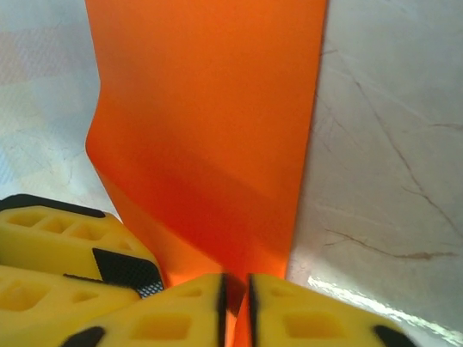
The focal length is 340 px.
(1) I need the offset from my fingertips to the orange sheet near 210,86 along my own left/right, up/down and forward/back axes.
Solution: Left by 0.8 cm, then up by 4.9 cm, then forward by 3.0 cm
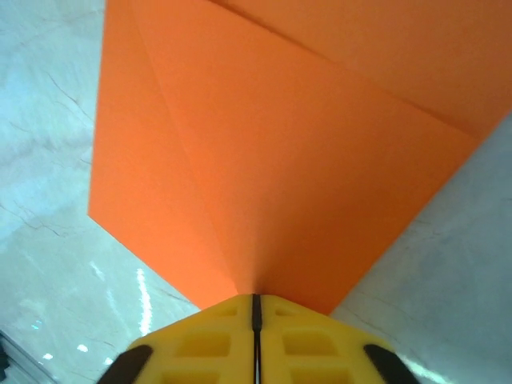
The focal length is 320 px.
(2) I need the offset from my fingertips to the paper near 272,160 along my own left/right, up/down and forward/back axes.
Solution: Right by 0.3 cm, then up by 4.8 cm, then back by 0.0 cm
